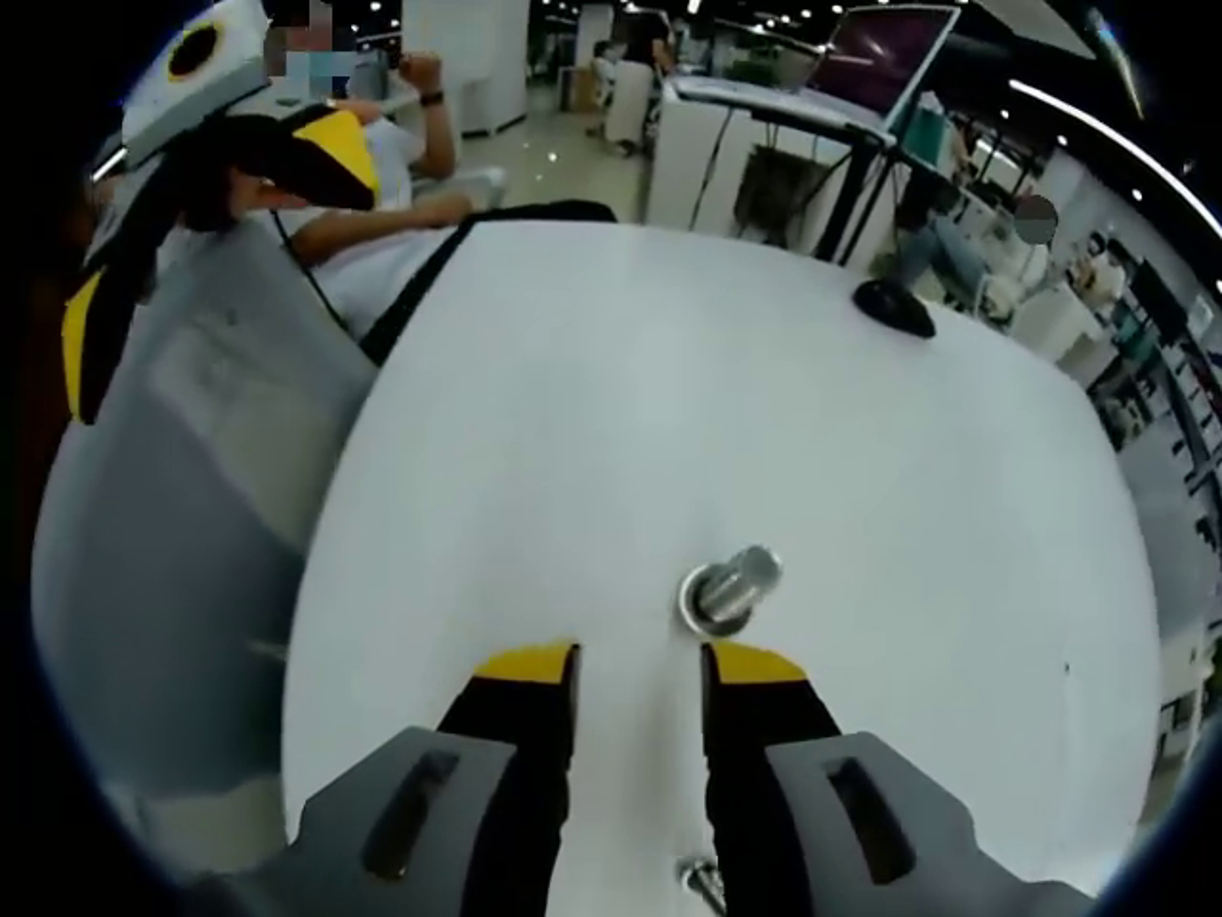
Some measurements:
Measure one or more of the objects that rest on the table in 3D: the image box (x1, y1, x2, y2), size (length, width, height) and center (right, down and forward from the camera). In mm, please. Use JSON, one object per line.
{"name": "silver metal bolt", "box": [678, 546, 783, 638], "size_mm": [36, 29, 65], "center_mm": [48, 55, 159]}

